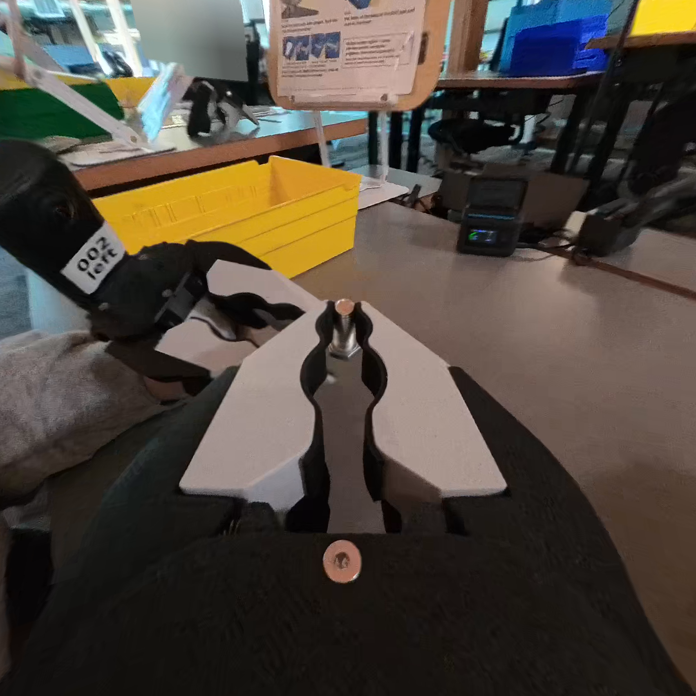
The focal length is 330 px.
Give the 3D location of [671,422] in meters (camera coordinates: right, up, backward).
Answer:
(0.245, -0.056, -0.255)

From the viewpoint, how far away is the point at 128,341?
0.624ft

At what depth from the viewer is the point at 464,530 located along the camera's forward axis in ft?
0.196

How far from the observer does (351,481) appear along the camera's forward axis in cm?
23.2

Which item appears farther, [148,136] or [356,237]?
[148,136]

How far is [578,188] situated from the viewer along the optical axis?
1.620ft

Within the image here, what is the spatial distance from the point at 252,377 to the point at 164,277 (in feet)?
0.495

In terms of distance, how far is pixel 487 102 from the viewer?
158.2cm

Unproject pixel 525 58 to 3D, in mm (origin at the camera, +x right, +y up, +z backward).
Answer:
(796, 1302, -1422)

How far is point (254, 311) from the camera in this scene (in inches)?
8.24

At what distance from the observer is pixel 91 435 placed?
244 mm

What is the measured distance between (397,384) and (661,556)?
0.221 metres

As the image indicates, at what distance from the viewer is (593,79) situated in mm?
1289

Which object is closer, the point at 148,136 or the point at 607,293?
the point at 607,293

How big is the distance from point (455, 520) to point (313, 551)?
0.027 m

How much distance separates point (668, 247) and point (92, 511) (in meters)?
0.691

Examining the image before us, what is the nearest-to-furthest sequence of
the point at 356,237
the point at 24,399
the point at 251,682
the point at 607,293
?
the point at 251,682
the point at 24,399
the point at 607,293
the point at 356,237

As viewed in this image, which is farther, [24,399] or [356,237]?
[356,237]

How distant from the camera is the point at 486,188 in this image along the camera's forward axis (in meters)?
0.450

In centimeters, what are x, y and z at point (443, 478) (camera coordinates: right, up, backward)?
(1.9, -2.6, -6.7)

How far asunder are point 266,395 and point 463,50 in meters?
3.170

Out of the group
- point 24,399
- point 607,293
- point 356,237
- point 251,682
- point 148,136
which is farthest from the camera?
point 148,136

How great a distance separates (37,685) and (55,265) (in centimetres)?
18.9
